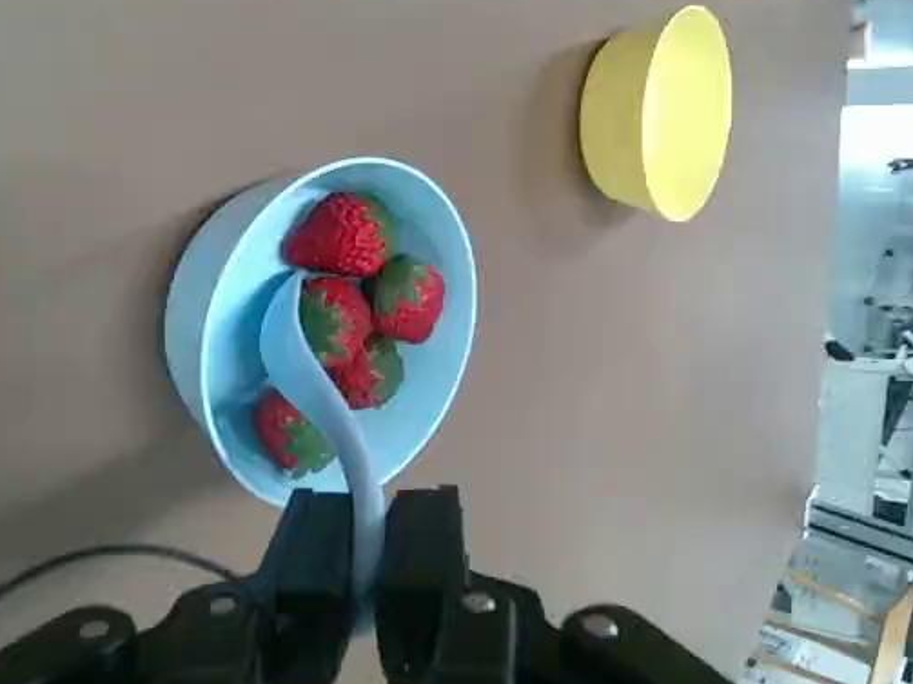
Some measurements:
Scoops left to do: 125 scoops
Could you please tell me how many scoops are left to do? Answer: There are 125 scoops left to do.
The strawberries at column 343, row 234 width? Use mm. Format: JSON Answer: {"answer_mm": 33}
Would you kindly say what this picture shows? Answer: The picture shows a gripper holding a spoon in a bowl of strawberries, with another bowl nearby.
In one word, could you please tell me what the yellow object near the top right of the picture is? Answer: Bowl
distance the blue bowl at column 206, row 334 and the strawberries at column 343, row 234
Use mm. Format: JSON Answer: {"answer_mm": 66}
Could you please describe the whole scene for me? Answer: A black gripper holds a light blue spoon over a light blue bowl of strawberries on a plain brownish surface. An empty yellow bowl sits apart from it toward the top right. Along the right edge, part of a cluttered room is visible in the background.
